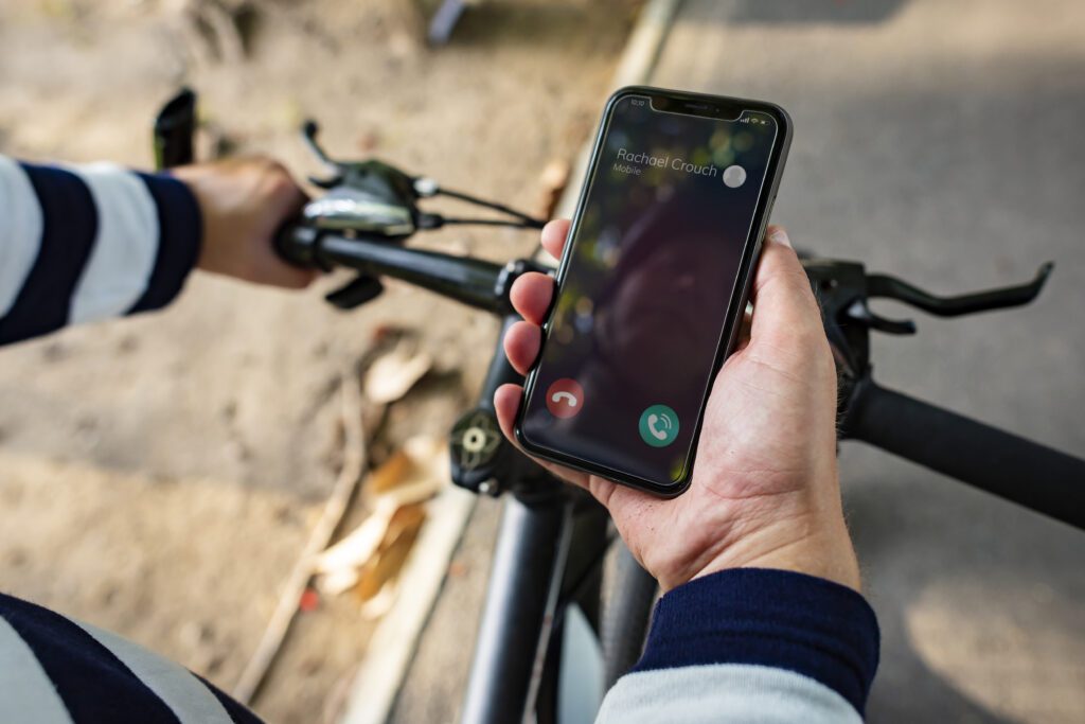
Is the breadth of the smartphone smaller than 0.03 meters?
Answer:
no
wondering how long the smartphone is
Answer:
0.158 meters
Distance of the smartphone from the lens?
Answer:
0.421 meters
